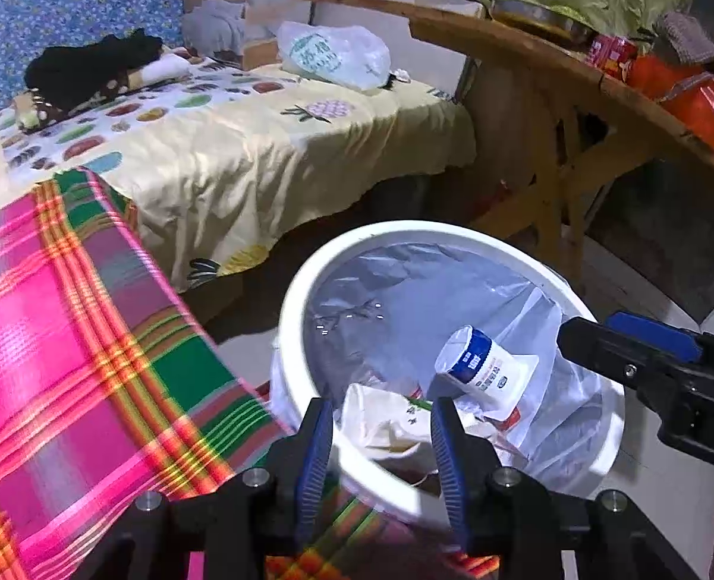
Prompt: Which of the two, the point at (x=503, y=413) or the point at (x=104, y=361), is further from the camera? Reply in plain English.
Response: It's the point at (x=503, y=413).

Prompt: For this photo, is the point at (x=330, y=333) or the point at (x=300, y=439) closer to the camera? Reply in plain English.
Response: The point at (x=300, y=439) is closest.

Prompt: The point at (x=652, y=454) vs the point at (x=610, y=321): is the first one nearer the camera? Yes or no?
Response: No

Prompt: What is the distance between the camera and the point at (x=93, y=473)? Reply in plain English.
Response: Close to 12.3 centimeters.

